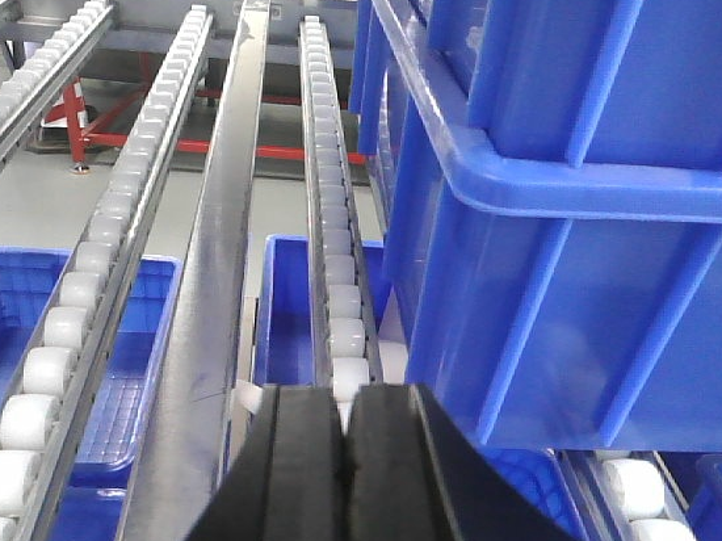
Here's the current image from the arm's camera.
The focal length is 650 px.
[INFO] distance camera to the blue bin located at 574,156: 249 mm
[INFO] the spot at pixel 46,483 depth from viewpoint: 307 mm
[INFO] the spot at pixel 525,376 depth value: 311 mm
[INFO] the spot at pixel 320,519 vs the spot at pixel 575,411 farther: the spot at pixel 575,411
